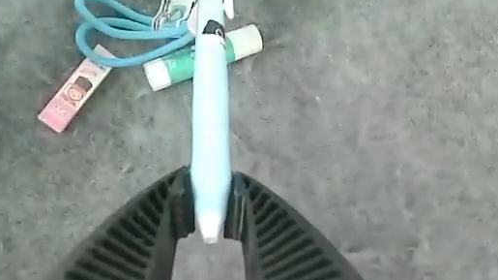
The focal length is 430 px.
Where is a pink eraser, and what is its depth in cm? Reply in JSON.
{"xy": [77, 88], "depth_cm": 27.1}
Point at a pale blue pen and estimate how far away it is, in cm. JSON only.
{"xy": [211, 168], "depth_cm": 13.2}
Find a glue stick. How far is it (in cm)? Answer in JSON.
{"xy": [172, 69], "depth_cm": 28.6}
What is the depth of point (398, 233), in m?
0.329
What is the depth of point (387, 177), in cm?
33.2
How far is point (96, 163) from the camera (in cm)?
28.3
